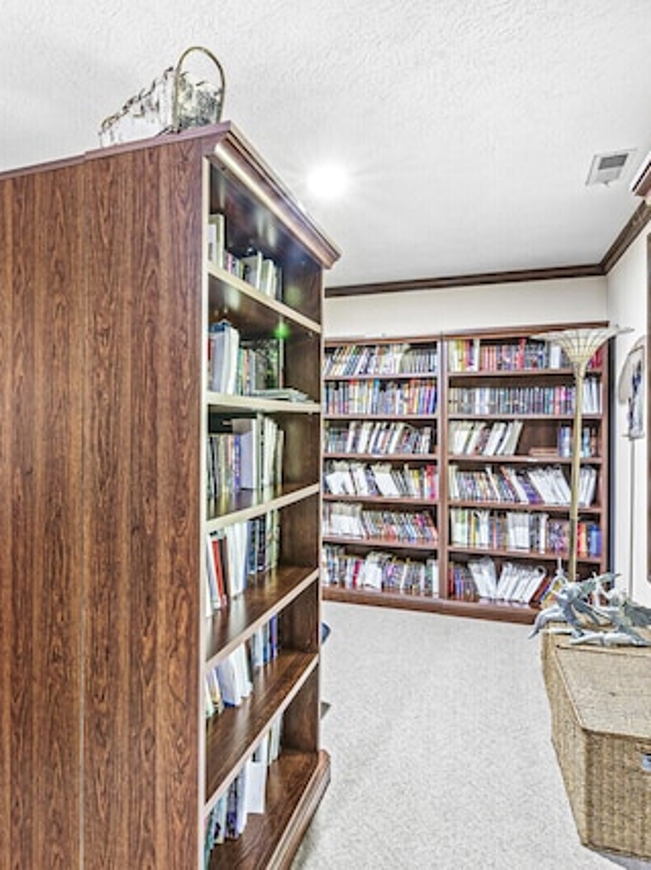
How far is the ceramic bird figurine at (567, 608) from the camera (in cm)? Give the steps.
Endpoints: (532, 628), (611, 621)
Physical span ≈ 32.6 cm
Span in the image = sqrt((611 - 532)^2 + (628 - 621)^2) = 79 px
Focal length ≈ 640 px
Depth = focal length * physical span / span in the image = 640 * 32.6 / 79 = 264.1 cm
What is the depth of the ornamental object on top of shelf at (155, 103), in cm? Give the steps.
Endpoints: (100, 124), (226, 94)
Physical span ≈ 30.4 cm
Span in the image = sqrt((226 - 100)^2 + (124 - 94)^2) = 130 px
Depth = focal length * physical span / span in the image = 640 * 30.4 / 130 = 149.7 cm
